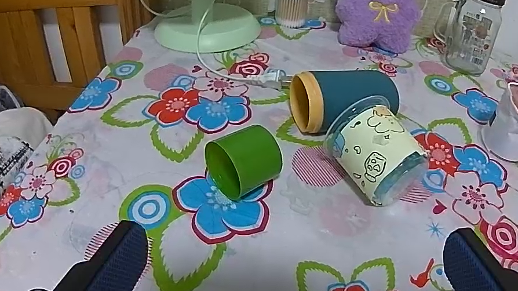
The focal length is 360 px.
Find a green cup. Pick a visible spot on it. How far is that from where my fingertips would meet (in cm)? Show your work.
Where the fingertips would meet: at (292, 214), depth ≈ 13.1 cm
Green cup: at (246, 158), depth ≈ 27.0 cm
Forward = object depth - fingertip depth = 27.0 - 13.1 = 13.9 cm
Right of the fingertips ≈ -3.5 cm
Down from the fingertips ≈ -0.7 cm
Straight-line distance = √(forward² + right² + down²) = √(13.9² + (-3.5)² + (-0.7)²) = 14.4 cm
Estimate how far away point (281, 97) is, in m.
0.419
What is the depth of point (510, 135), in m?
0.338
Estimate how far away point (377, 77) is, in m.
0.374
